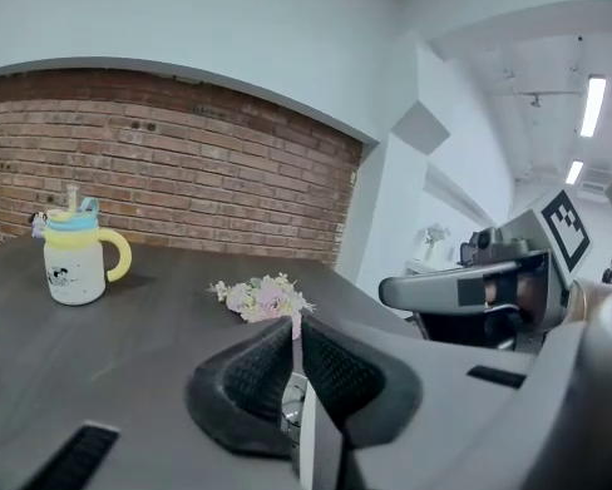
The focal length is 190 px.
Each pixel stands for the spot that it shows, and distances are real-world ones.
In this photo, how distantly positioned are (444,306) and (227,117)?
2.958 ft

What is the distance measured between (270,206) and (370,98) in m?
0.783

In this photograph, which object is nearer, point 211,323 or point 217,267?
point 211,323

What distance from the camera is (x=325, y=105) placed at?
2.333 feet

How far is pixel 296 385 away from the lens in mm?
220

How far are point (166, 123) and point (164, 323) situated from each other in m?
0.750

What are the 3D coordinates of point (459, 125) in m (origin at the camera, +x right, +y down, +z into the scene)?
(1.420, -1.038, 1.266)

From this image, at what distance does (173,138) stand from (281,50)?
1.913ft

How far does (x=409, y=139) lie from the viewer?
911 mm

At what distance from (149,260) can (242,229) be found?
0.427 meters

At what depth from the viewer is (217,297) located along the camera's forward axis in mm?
407

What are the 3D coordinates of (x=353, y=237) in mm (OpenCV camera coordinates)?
(267, -41, 1061)

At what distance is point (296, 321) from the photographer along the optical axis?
12.87 inches

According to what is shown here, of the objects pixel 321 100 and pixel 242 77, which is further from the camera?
pixel 321 100

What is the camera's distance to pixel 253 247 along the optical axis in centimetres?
88.4

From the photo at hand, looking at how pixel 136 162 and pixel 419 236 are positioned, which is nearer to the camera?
pixel 136 162

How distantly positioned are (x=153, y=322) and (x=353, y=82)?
3.847 ft

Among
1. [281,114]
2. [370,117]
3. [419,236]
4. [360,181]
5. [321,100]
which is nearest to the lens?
[321,100]

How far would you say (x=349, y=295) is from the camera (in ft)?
1.940

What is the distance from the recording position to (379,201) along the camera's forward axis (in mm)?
925

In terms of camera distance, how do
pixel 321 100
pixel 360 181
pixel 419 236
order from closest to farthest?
pixel 321 100 → pixel 360 181 → pixel 419 236

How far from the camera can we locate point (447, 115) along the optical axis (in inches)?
32.26

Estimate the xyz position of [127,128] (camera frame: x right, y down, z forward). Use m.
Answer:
(-0.703, -0.447, 0.479)
